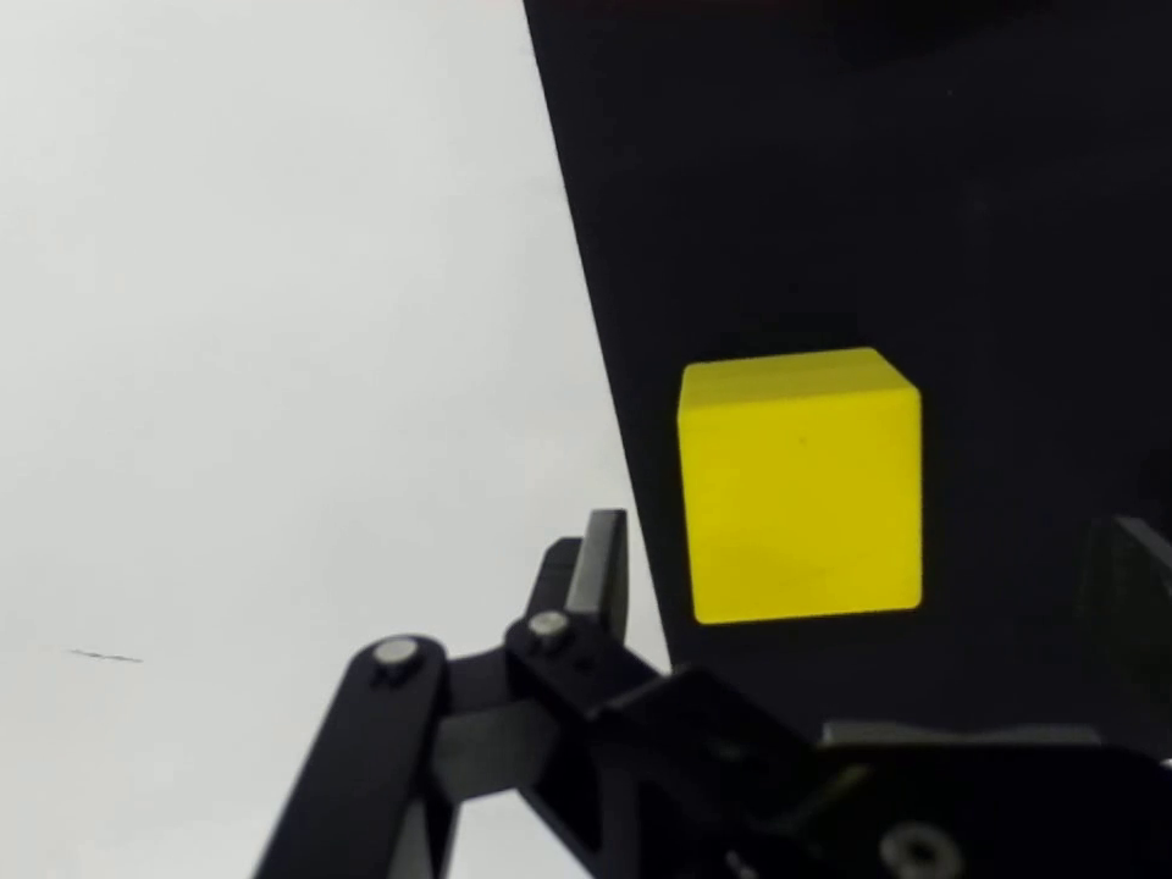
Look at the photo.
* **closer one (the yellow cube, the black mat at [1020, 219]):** the yellow cube
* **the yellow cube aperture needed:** 5.1 cm
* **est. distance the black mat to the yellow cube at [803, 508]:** 9.7 cm
